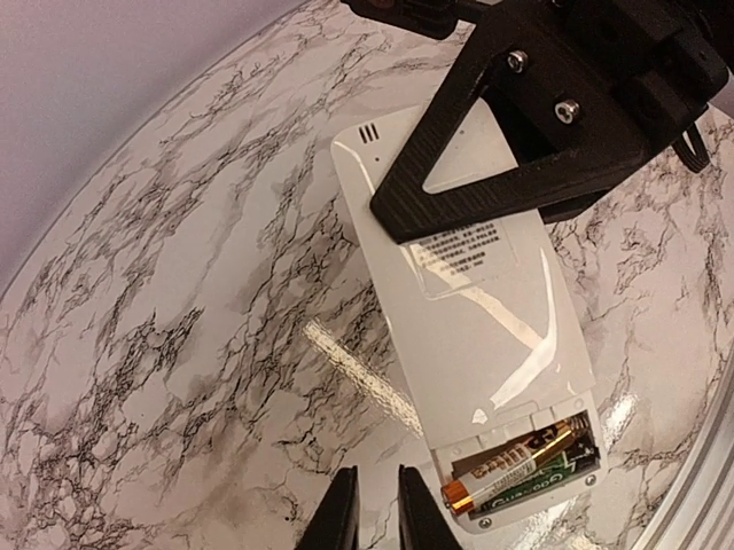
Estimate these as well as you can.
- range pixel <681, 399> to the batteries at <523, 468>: 226 mm
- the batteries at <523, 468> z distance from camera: 98 mm
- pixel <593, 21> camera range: 80 mm
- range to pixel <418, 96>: 377 mm
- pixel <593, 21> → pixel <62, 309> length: 513 mm
